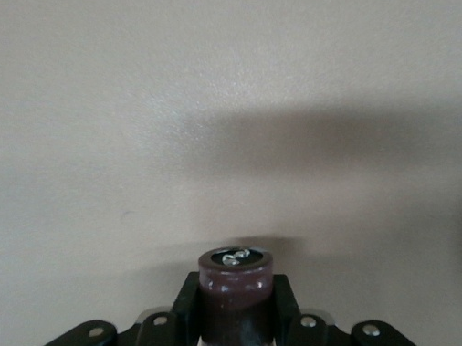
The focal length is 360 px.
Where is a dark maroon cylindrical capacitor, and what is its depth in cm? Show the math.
Location: (236, 277)
Opposite edges: (204, 317), (269, 316)
Apparent size = sqrt((269 - 204)^2 + (317 - 316)^2) = 65 px
True size ≈ 2.5 cm
Depth = focal length * true size / apparent size = 360 * 2.5 / 65 = 13.8 cm
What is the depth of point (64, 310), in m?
0.188
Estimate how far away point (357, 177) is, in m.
0.163
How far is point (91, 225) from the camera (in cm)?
18.0
